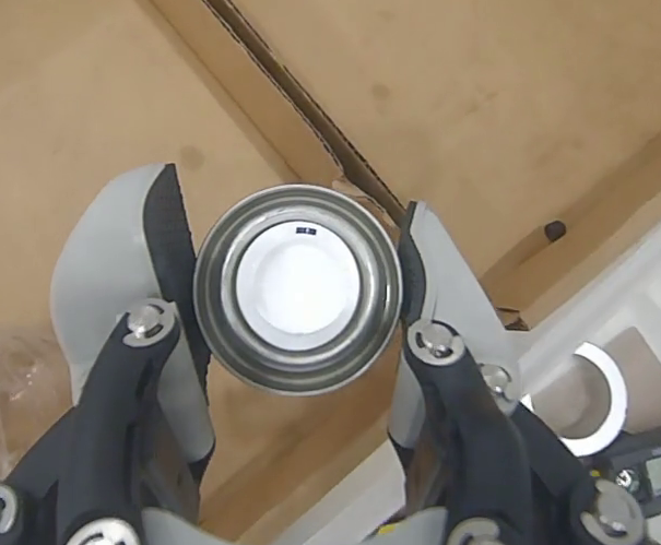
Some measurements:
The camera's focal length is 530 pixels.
Input: The upright blue spray can at column 295, row 289 — depth?
(A) 0.027 m
(B) 0.115 m
(C) 0.055 m
(D) 0.013 m
Output: B
Input: Of point column 298, row 119 and point column 62, row 196, which lies nearer to the camera?
(A) point column 298, row 119
(B) point column 62, row 196
Output: A
Input: What distance is point column 183, row 419 from the camera at?
(A) 0.097 m
(B) 0.067 m
Output: A
